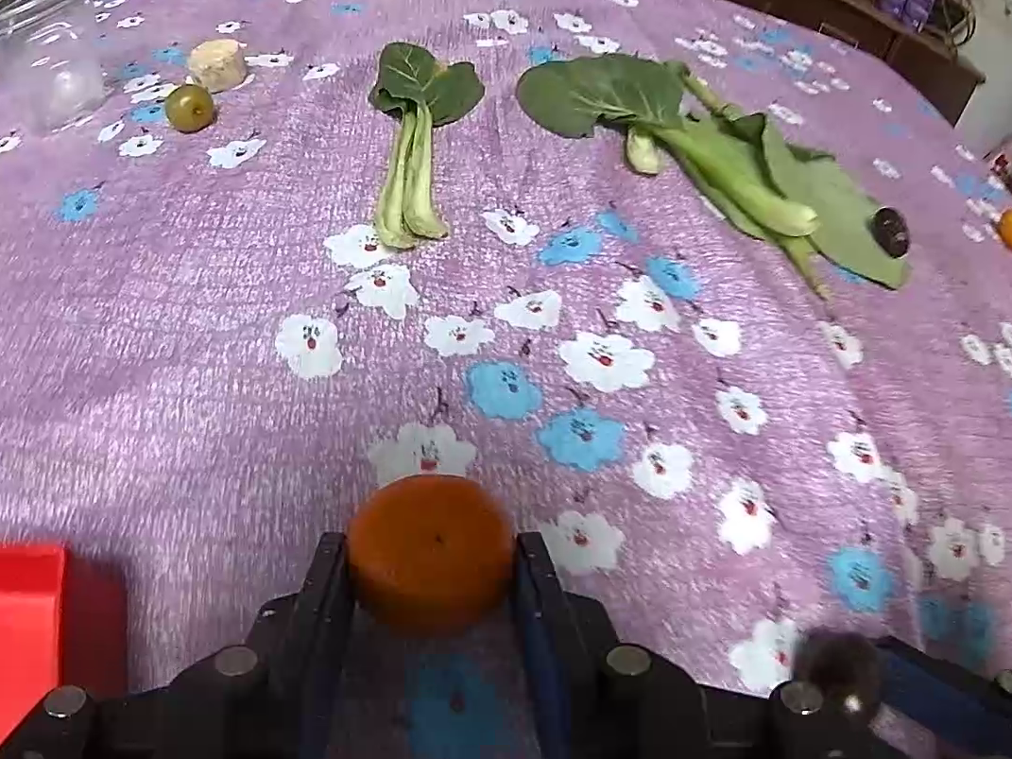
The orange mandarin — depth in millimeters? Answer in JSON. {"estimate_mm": 103}
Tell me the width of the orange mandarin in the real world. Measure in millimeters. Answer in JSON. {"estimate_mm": 32}
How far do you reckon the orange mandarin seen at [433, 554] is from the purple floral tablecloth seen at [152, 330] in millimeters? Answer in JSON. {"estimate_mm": 121}
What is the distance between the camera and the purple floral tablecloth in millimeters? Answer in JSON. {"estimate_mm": 169}
